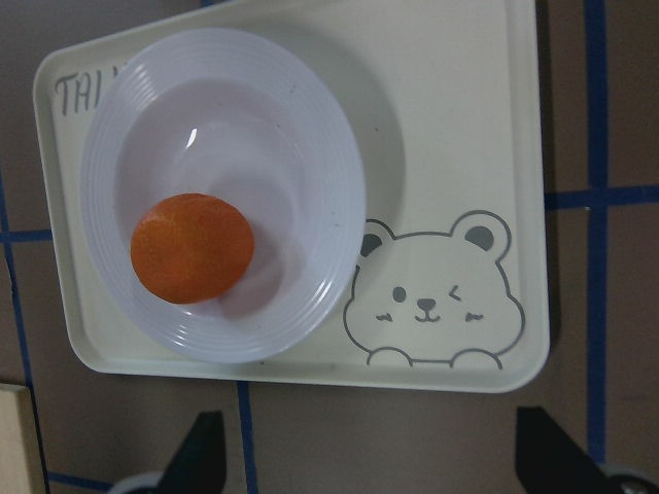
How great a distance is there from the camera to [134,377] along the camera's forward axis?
0.411 m

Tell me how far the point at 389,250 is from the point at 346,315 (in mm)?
55

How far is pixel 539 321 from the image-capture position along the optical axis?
28.2 cm

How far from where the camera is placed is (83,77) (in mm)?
387

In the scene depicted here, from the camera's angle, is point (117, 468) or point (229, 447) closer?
point (229, 447)

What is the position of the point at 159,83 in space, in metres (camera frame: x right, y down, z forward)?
(-0.119, -0.113, 0.331)

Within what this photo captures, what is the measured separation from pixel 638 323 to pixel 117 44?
1.331 ft

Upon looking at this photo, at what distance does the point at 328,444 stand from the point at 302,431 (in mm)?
22

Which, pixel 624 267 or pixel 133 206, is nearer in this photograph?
pixel 624 267

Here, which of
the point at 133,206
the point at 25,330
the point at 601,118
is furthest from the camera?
the point at 25,330

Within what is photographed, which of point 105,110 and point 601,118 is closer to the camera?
point 601,118

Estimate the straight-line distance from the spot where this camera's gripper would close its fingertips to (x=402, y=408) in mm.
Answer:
178

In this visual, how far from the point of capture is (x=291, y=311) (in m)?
0.320

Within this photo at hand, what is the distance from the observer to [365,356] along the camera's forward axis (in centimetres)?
32.8

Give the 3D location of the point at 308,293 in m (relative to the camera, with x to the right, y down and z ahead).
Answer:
(-0.015, 0.031, 0.313)

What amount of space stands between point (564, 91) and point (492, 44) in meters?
0.049

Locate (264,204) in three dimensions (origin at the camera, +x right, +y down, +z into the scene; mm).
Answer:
(-47, -30, 330)

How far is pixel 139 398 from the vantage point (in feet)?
1.350

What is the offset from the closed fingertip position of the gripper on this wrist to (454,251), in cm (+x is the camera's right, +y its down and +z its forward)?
(6.5, -5.5, 13.8)

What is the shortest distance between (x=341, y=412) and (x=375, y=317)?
0.253 feet

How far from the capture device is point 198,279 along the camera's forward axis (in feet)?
0.975

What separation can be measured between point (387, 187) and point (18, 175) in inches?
13.52

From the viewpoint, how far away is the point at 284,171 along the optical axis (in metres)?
0.322

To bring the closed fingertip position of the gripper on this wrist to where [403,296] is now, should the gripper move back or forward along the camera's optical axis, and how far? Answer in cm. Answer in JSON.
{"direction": "forward", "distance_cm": 15.4}

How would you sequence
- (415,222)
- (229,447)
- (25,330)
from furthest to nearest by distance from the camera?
(25,330) > (229,447) > (415,222)

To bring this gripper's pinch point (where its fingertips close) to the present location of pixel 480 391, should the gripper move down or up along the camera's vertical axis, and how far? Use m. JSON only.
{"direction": "down", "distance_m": 0.031}

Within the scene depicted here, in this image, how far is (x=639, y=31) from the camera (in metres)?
0.251
